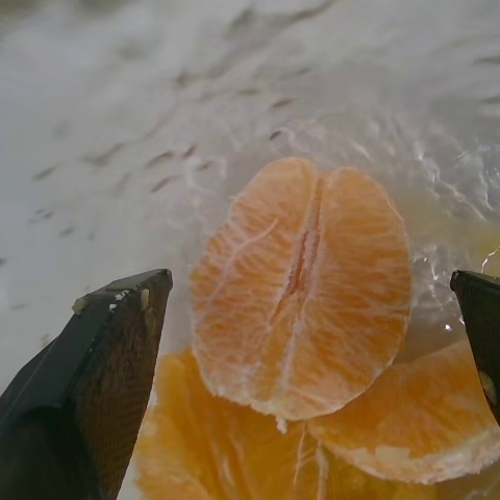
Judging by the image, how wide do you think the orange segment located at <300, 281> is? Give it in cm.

about 5.4 centimeters

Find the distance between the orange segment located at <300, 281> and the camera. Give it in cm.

about 9.8 centimeters

